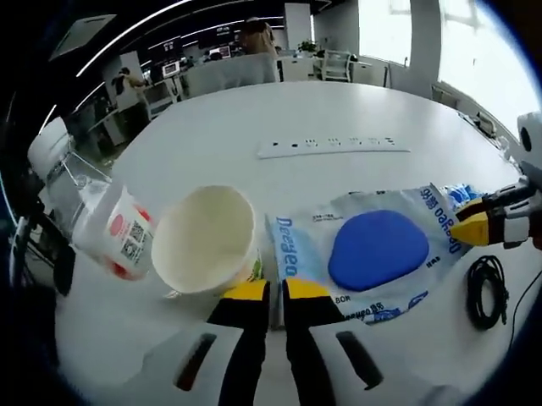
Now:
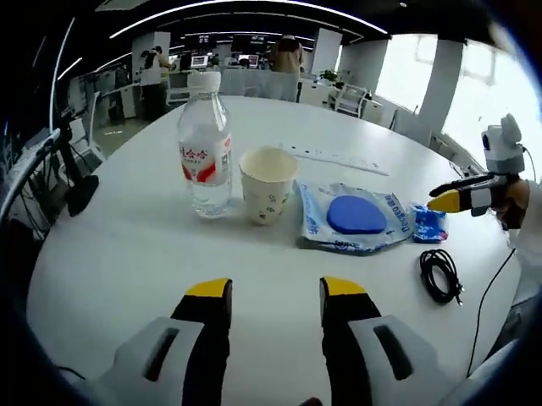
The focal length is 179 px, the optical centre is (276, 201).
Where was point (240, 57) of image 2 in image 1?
[211, 52]
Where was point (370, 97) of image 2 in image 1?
[356, 59]
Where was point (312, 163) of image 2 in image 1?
[303, 162]
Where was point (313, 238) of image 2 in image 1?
hidden
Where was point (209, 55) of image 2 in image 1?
[183, 59]
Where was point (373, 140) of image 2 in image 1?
[374, 107]
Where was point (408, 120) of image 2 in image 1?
[401, 74]
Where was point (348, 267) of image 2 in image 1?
hidden
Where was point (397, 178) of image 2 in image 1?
[418, 153]
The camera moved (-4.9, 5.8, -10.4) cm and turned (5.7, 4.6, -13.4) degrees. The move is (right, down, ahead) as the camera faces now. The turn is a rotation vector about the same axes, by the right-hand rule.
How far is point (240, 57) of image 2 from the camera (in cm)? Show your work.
Match in image 1: (211, 52)
Lens distortion: too large to triangulate
Depth ≈ 230.1 cm
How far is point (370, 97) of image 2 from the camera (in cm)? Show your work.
Match in image 1: (356, 59)
Lens distortion: too large to triangulate
Depth ≈ 255.1 cm
